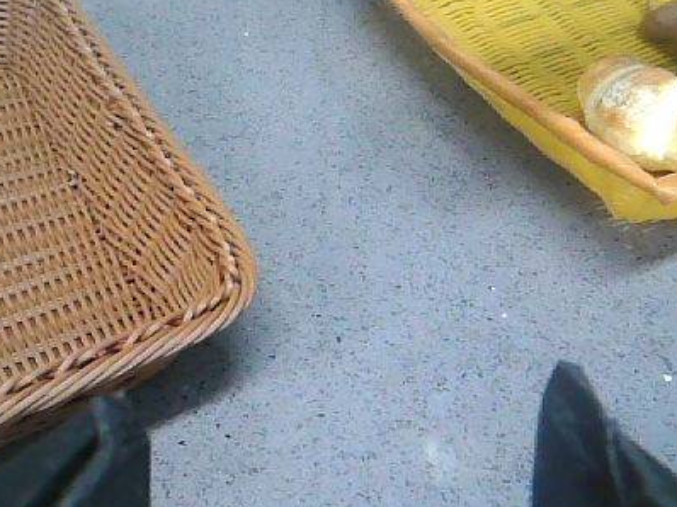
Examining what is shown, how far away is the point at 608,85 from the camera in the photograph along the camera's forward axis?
0.464 meters

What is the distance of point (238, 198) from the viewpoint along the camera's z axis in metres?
0.470

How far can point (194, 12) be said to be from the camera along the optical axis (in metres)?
0.612

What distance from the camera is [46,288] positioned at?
400 mm

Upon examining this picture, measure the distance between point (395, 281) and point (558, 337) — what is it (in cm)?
8.6

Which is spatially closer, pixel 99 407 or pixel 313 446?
pixel 99 407

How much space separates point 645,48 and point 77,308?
418 millimetres

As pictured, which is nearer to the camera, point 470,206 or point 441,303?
point 441,303

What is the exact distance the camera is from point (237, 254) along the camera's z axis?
0.344m

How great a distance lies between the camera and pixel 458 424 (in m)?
0.367

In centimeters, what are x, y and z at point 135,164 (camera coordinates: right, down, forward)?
(-9.8, -4.3, 40.7)

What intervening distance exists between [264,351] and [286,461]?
60 millimetres

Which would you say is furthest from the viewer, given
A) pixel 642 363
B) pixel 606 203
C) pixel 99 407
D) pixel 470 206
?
pixel 470 206

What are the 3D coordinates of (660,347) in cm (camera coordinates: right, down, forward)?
(15.6, 4.6, 39.9)

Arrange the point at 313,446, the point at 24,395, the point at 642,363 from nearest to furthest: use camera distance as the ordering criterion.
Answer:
1. the point at 24,395
2. the point at 313,446
3. the point at 642,363

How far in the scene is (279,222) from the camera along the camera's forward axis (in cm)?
45.6

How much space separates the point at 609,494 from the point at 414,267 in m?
0.345

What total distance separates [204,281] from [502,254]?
0.168 metres

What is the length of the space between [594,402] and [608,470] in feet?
0.037

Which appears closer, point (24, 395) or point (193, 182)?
point (24, 395)

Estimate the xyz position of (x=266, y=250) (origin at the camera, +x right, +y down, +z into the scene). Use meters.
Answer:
(-0.038, -0.001, 0.439)

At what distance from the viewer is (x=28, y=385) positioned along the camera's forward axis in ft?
0.982

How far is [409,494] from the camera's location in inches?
13.47
